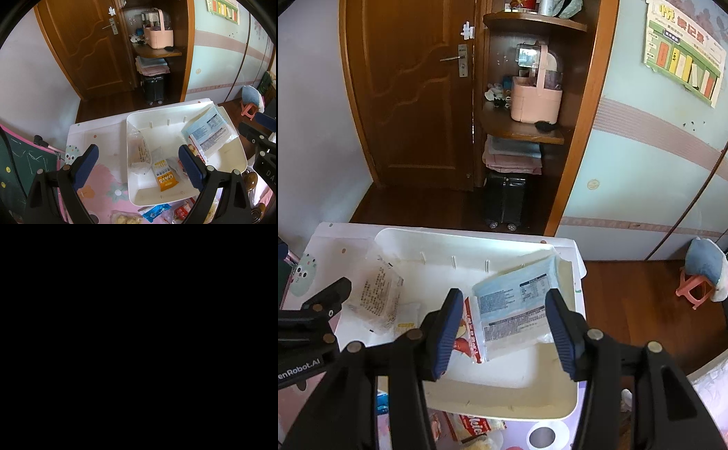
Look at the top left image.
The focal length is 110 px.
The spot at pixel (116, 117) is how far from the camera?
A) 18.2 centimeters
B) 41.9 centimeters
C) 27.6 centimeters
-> B
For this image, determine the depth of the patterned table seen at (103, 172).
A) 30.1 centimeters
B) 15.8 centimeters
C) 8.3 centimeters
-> A
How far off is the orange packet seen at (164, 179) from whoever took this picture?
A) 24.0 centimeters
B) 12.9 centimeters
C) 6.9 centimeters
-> A
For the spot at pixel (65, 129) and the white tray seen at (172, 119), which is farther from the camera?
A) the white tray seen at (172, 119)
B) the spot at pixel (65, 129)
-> B
